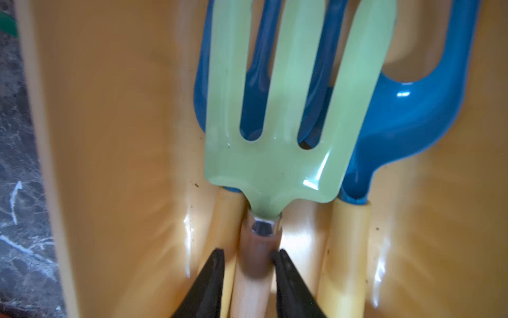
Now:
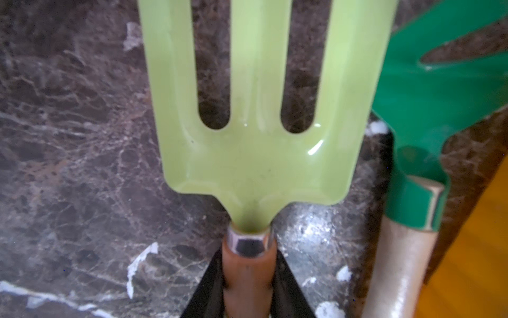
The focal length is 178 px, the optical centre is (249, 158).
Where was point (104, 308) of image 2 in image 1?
[4, 233]
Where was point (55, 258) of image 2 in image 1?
out of view
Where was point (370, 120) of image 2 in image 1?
moved
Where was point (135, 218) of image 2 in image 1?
[6, 165]
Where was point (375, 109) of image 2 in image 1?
moved
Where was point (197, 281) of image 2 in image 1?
[46, 208]
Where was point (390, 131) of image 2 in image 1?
moved
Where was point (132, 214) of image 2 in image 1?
[5, 162]
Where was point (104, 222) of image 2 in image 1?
out of view
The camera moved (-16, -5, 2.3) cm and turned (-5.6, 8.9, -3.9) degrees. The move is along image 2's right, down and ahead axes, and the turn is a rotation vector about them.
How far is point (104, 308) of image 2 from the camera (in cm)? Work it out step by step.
In image 1: (4, 233)
Lens distortion: small, but non-square pixels can throw off triangulation
Depth: about 10.4 cm
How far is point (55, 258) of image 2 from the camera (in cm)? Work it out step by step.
In image 1: out of view, so can't triangulate
Depth: about 9.6 cm
